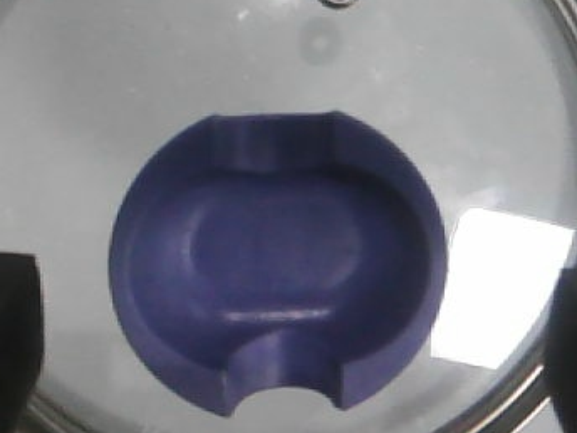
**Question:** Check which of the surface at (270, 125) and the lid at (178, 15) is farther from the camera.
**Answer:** the lid at (178, 15)

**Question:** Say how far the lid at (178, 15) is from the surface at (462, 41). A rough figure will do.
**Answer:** 69mm

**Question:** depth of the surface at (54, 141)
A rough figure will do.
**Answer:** 201mm

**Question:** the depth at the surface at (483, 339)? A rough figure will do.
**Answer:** 222mm

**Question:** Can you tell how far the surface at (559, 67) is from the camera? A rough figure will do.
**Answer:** 200mm

